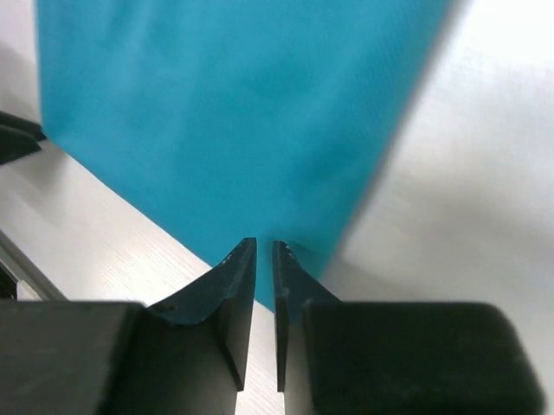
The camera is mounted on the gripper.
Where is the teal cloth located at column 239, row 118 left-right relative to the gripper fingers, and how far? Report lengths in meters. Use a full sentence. The lateral shift required before the jaws line up with the teal cloth located at column 239, row 118 is 0.013 meters left.
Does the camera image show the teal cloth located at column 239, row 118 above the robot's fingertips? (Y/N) Y.
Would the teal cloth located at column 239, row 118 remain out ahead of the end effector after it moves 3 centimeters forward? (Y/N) Y.
